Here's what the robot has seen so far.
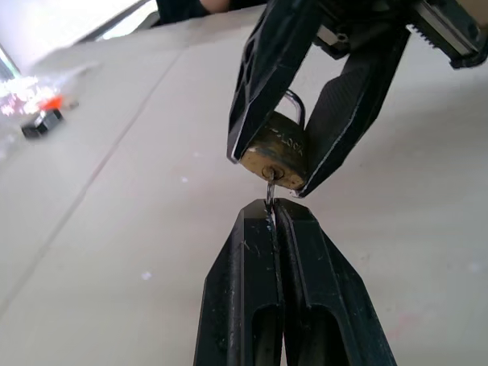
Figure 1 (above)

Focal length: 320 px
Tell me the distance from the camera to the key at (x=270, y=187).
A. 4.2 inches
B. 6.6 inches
A
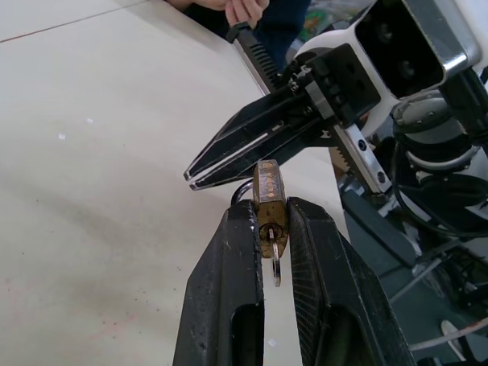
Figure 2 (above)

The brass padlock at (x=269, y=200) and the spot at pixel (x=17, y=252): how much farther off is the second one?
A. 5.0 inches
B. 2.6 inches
B
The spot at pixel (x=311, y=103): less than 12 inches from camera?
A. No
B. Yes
B
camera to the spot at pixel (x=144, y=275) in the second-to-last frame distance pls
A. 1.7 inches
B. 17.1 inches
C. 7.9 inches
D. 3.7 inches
C
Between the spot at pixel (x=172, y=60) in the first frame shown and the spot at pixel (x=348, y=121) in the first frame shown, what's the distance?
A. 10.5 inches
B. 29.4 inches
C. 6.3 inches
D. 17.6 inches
D
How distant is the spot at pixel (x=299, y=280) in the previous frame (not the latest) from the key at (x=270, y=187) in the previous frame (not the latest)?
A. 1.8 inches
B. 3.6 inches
A
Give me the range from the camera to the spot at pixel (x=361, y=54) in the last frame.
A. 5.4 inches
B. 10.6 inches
A
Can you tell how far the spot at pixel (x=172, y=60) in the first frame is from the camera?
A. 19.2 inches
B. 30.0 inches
A
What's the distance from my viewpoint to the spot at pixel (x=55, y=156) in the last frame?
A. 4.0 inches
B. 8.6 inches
B
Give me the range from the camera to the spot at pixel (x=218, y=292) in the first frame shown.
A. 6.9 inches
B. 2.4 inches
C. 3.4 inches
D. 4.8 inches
B
